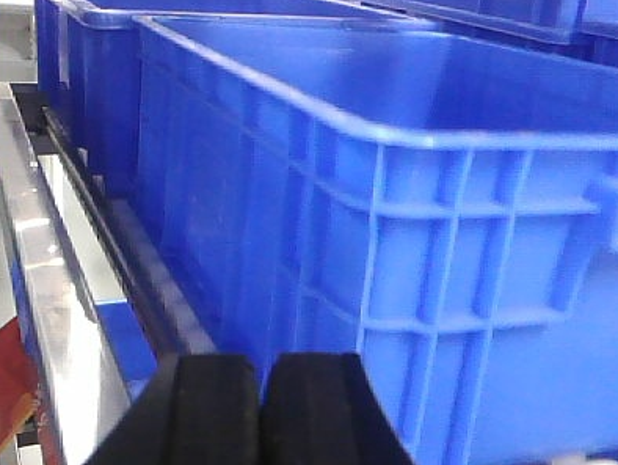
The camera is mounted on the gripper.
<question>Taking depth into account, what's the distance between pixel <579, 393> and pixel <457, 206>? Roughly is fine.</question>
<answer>I'd say 14cm.</answer>
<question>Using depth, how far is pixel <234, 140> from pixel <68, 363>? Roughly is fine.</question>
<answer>Best guess: 16cm.</answer>
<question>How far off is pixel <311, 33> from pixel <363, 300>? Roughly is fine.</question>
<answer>That's roughly 42cm.</answer>
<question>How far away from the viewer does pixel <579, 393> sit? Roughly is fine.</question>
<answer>Somewhere near 38cm.</answer>
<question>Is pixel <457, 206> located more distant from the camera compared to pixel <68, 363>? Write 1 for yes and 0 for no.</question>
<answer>0</answer>
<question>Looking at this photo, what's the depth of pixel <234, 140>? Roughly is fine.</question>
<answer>It's 41cm away.</answer>
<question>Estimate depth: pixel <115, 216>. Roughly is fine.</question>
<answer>Close to 64cm.</answer>
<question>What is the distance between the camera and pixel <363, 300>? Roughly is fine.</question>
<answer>That's 31cm.</answer>
